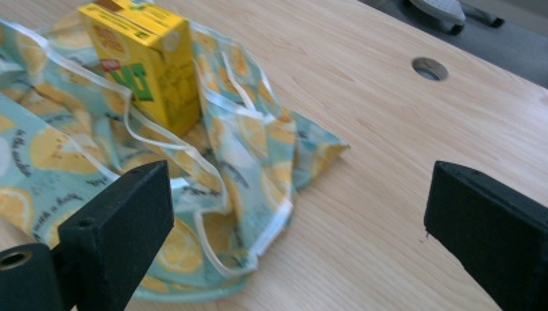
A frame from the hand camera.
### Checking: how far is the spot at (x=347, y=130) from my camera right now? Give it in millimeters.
306 mm

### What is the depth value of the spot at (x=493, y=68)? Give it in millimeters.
407 mm

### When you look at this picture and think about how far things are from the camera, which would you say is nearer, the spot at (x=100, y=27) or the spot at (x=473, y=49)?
the spot at (x=100, y=27)

